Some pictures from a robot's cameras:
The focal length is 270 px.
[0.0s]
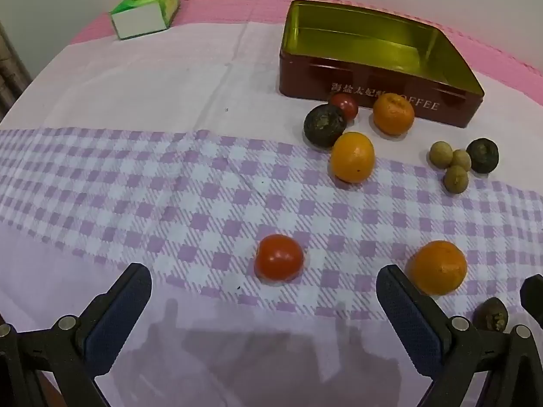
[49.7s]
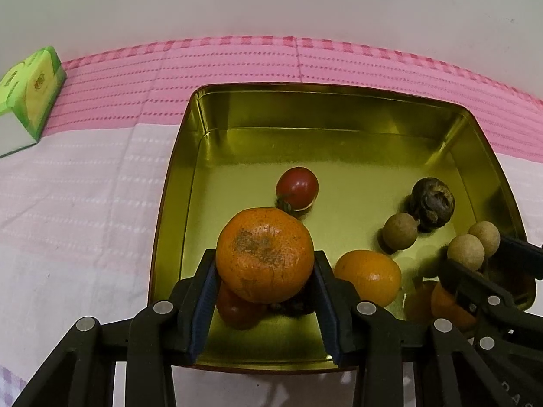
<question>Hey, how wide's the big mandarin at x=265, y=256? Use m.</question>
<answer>Approx. 0.039 m</answer>
